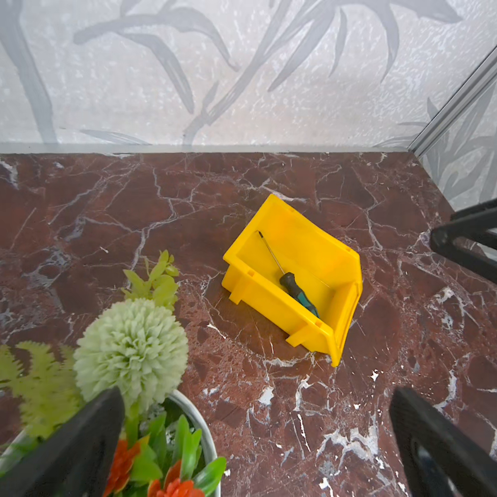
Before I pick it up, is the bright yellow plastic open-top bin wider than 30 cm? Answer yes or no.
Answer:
No.
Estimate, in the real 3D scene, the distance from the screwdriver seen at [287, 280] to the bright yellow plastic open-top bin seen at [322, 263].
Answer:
5.8 cm.
